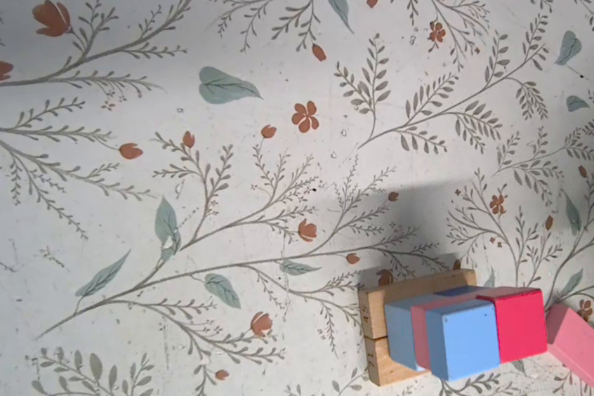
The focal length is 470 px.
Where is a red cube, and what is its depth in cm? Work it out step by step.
Pixel: (522, 327)
Endpoints: (506, 287), (525, 357)
Apparent size = sqrt((525 - 506)^2 + (357 - 287)^2) = 73 px
True size: about 3.3 cm
Depth = focal length * true size / apparent size = 470 * 3.3 / 73 = 21.2 cm
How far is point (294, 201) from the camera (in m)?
0.265
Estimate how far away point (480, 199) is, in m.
0.318
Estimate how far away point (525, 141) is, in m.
0.336
